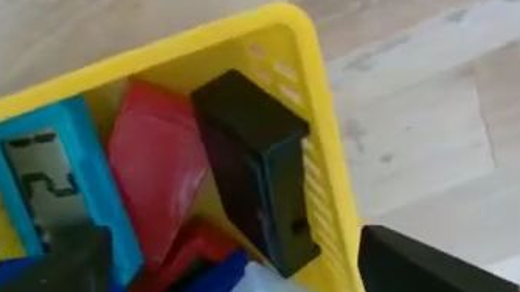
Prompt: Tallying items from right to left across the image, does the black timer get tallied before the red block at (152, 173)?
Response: yes

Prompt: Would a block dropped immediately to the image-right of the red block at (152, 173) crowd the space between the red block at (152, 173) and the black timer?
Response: yes

